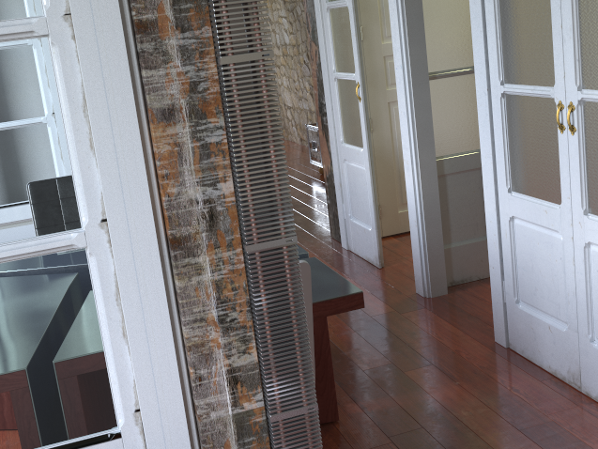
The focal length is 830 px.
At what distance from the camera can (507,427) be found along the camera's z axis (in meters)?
3.07

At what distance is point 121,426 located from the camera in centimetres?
181

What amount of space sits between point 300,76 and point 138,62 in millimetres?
8255

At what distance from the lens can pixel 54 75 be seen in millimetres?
1637

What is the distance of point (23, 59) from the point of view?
1613 mm

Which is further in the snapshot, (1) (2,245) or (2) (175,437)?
(2) (175,437)

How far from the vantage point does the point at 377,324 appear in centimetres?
421

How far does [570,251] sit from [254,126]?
1.84 meters

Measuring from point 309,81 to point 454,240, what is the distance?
5322 millimetres

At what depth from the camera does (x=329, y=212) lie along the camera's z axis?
19.2ft

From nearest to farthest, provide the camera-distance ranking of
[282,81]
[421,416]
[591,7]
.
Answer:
[591,7], [421,416], [282,81]

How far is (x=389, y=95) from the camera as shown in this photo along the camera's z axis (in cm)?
553

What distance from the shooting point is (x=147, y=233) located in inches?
68.2

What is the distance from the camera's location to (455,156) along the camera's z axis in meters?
4.48

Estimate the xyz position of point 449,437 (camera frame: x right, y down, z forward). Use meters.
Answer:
(0.55, 0.77, 3.06)

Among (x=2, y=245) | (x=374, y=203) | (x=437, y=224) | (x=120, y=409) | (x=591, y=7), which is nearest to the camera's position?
(x=2, y=245)

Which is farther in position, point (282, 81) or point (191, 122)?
point (282, 81)

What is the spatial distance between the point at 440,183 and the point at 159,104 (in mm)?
3010

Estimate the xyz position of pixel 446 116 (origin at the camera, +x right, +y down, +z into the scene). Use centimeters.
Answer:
(79, -58, 442)

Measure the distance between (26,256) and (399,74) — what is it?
290cm

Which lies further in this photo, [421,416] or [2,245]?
[421,416]

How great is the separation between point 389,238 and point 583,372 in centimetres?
259

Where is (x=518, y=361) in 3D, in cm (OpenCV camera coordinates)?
(95, 59, 360)
